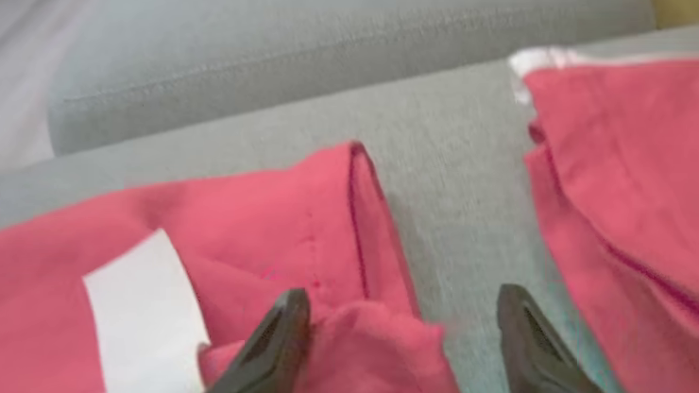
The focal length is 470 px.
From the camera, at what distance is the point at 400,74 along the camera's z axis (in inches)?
14.99

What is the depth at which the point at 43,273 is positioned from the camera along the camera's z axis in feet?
0.462

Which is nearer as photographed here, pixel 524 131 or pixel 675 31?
pixel 524 131

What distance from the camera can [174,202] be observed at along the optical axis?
0.154 m

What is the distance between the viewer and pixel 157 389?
94 mm

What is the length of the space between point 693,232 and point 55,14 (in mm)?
2118

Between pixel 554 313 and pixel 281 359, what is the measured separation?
3.01 inches

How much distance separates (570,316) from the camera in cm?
11.7

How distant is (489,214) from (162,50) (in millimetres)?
353

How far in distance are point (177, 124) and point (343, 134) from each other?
238mm

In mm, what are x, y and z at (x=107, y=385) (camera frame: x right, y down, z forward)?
(-54, 42, 103)

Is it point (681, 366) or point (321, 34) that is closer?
point (681, 366)

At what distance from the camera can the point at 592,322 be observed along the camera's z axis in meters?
0.102

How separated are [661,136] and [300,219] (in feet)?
0.320

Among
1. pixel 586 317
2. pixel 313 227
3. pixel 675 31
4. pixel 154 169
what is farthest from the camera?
pixel 675 31

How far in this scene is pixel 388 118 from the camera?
22.5 cm

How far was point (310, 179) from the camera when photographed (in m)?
0.137

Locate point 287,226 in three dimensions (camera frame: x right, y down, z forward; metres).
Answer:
(-0.017, 0.008, 0.128)

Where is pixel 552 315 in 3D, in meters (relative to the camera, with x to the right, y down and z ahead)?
(0.055, 0.032, 0.119)

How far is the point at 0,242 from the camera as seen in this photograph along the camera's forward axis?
0.153 meters

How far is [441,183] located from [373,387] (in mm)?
96

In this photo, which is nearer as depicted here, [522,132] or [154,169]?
[522,132]

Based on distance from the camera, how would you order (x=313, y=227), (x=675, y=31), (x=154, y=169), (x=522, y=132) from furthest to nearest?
(x=675, y=31)
(x=154, y=169)
(x=522, y=132)
(x=313, y=227)
